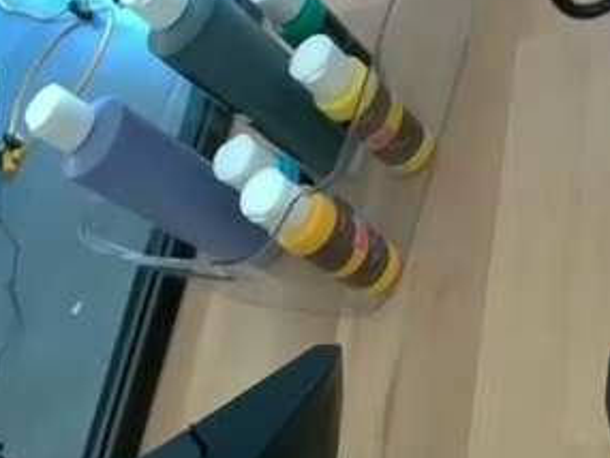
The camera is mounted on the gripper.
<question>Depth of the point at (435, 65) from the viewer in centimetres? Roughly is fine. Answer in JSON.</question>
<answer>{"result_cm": 45}</answer>
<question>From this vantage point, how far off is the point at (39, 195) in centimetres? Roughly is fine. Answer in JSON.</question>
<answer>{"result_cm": 258}</answer>
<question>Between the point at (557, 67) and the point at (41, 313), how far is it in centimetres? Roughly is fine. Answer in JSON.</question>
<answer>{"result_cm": 212}</answer>
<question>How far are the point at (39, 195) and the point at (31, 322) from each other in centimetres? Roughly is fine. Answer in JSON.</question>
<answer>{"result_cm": 52}</answer>
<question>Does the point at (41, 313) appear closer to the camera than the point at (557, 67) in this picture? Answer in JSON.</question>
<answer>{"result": false}</answer>
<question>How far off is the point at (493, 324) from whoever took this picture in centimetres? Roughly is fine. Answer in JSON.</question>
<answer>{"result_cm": 34}</answer>
